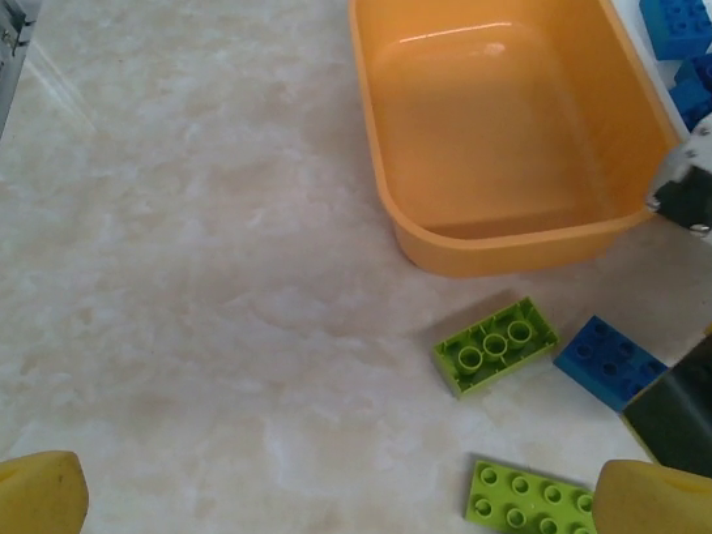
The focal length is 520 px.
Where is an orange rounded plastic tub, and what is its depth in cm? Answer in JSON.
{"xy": [502, 120], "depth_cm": 37.4}
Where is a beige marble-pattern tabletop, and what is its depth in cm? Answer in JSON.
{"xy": [188, 303], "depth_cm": 34.6}
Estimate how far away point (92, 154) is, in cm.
41.5
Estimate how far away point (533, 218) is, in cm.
33.8
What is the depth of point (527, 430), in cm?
28.6
